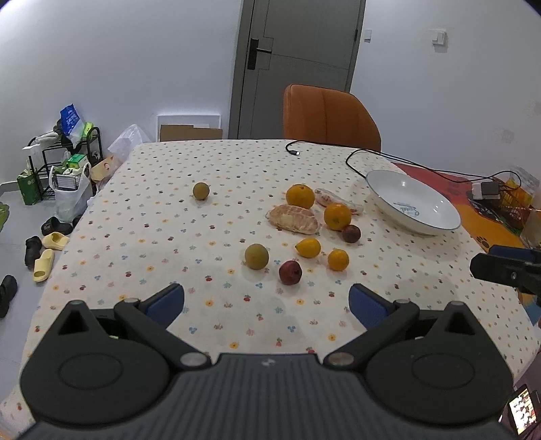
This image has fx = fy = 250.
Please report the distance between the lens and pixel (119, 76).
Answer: 127.8 centimeters or so.
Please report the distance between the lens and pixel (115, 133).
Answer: 150.7 centimeters or so.
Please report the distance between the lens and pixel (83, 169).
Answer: 125.2 centimeters or so.
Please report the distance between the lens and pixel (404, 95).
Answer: 114.0 centimeters or so.
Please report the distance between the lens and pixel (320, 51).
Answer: 146.8 centimeters or so.
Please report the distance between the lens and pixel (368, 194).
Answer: 46.1 centimeters or so.
